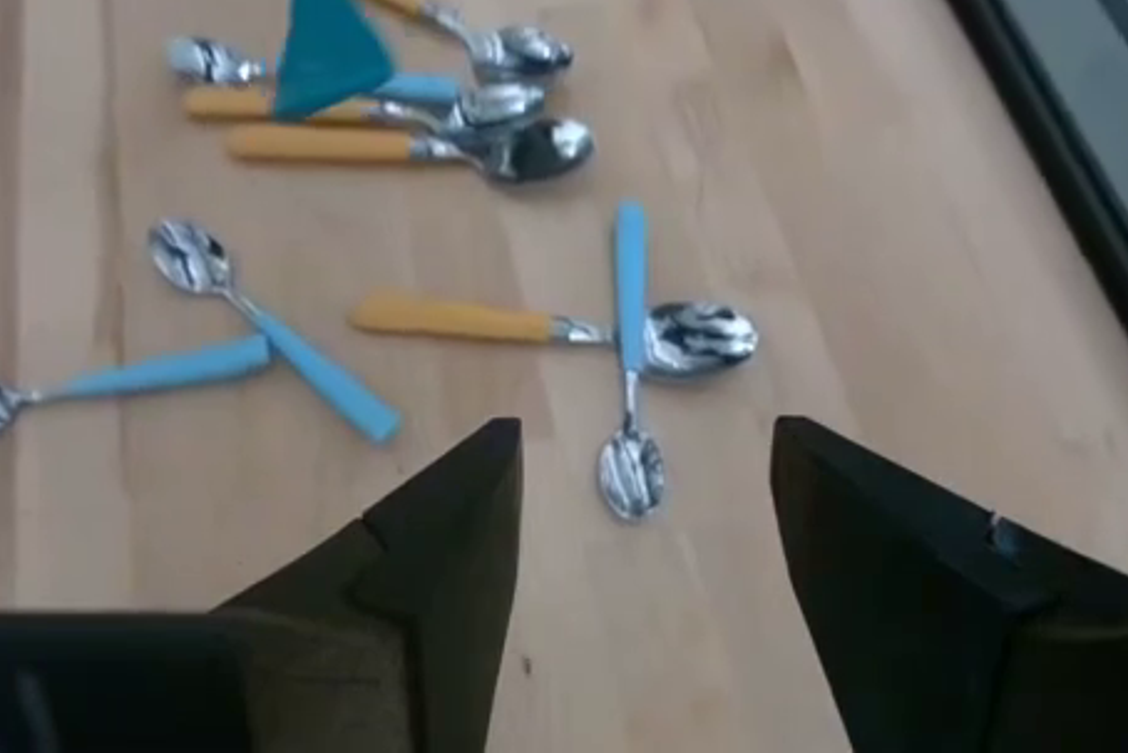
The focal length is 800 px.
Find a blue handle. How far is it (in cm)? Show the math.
Pixel: (219, 364)
Opposite edges: (59, 397), (270, 351)
Size in the image = √((270 − 59)² + (397 − 351)²) = 216 px
Real size ≈ 9.6 cm
Distance from the camera = focal length × real size ÷ size in the image = 800 × 9.6 ÷ 216 = 35.6 cm
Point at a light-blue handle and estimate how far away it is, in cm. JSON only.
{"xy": [632, 217], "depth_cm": 40.3}
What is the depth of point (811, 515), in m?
0.092
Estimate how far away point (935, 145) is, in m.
0.449
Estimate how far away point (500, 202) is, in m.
0.415
